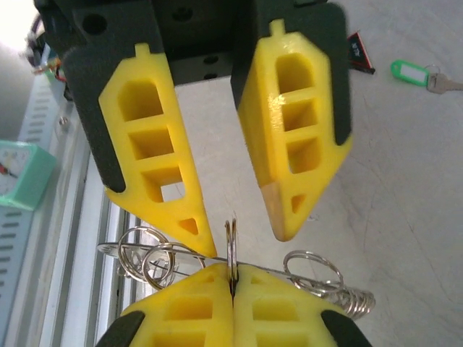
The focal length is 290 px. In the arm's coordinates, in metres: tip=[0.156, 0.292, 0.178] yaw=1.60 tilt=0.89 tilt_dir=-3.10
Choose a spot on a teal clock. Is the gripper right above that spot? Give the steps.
Teal clock: at (26, 165)
Going straight down, the gripper lands at: (234, 296)
Offset right in the picture ≈ -0.198 m
Offset up in the picture ≈ 0.114 m
Picture right, in the arm's axes = (cos(yaw), sin(yaw)) = (cos(1.60), sin(1.60)) = (-0.029, 1.000)
Picture up, in the arm's axes = (-sin(yaw), cos(yaw)) = (-1.000, -0.029)
Move = offset right × picture right + offset up × picture up = -0.198 × (-0.029, 1.000) + 0.114 × (-1.000, -0.029) = (-0.108, -0.201) m
Goal = tip + move = (0.156, 0.292) + (-0.108, -0.201) = (0.048, 0.091) m
Length of the move = √((-0.108)² + (-0.201)²) = 0.228 m
Lined up (within 0.02 m)? 0.228 ≥ 0.02, so no
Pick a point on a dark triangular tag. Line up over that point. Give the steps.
Dark triangular tag: at (359, 61)
Going straight down, the gripper lands at: (234, 296)
Offset right in the picture ≈ 0.149 m
Offset up in the picture ≈ 0.253 m
Picture right, in the arm's axes = (cos(yaw), sin(yaw)) = (cos(1.60), sin(1.60)) = (-0.029, 1.000)
Picture up, in the arm's axes = (-sin(yaw), cos(yaw)) = (-1.000, -0.029)
Move = offset right × picture right + offset up × picture up = 0.149 × (-0.029, 1.000) + 0.253 × (-1.000, -0.029) = (-0.257, 0.142) m
Goal = tip + move = (0.156, 0.292) + (-0.257, 0.142) = (-0.101, 0.434) m
Length of the move = √((-0.257)² + 0.142²) = 0.294 m
Lined up already (within 0.02 m)? 0.294 ≥ 0.02, so no
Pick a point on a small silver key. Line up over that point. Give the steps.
Small silver key: at (439, 83)
Going straight down, the gripper lands at: (234, 296)
Offset right in the picture ≈ 0.235 m
Offset up in the picture ≈ 0.219 m
Picture right, in the arm's axes = (cos(yaw), sin(yaw)) = (cos(1.60), sin(1.60)) = (-0.029, 1.000)
Picture up, in the arm's axes = (-sin(yaw), cos(yaw)) = (-1.000, -0.029)
Move = offset right × picture right + offset up × picture up = 0.235 × (-0.029, 1.000) + 0.219 × (-1.000, -0.029) = (-0.226, 0.229) m
Goal = tip + move = (0.156, 0.292) + (-0.226, 0.229) = (-0.070, 0.521) m
Length of the move = √((-0.226)² + 0.229²) = 0.322 m
Lined up already (within 0.02 m)? 0.322 ≥ 0.02, so no
